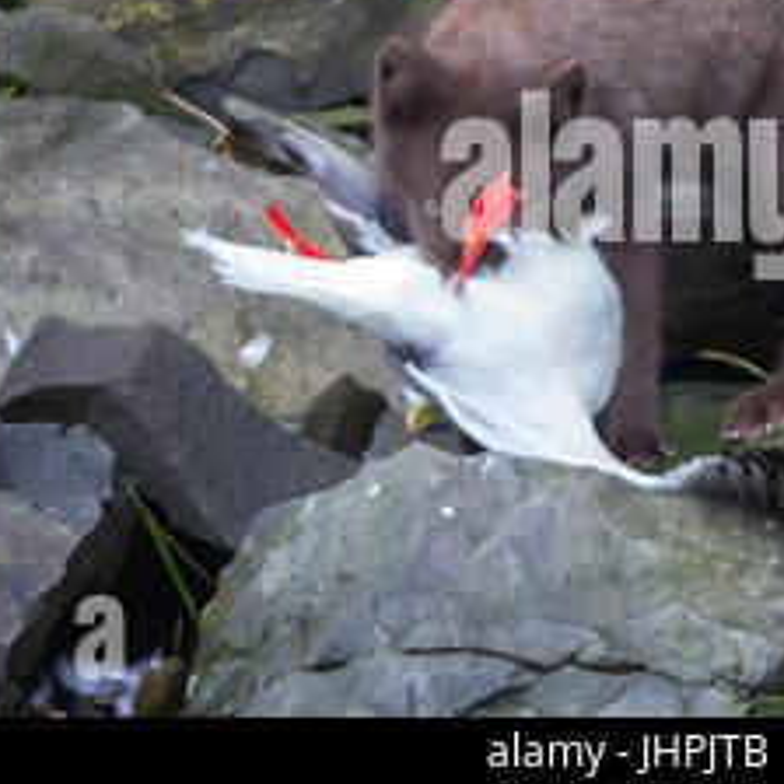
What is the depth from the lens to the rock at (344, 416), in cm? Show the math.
Edge pixels: (364, 384), (326, 448)
True size across the line of sight: about 16.8 cm
Size in pixels = sqrt((364 - 326)^2 + (448 - 384)^2) = 74 px
Focal length: about 1900 px
Distance from the camera = focal length * true size / size in pixels = 1900 * 16.8 / 74 = 431.4 cm
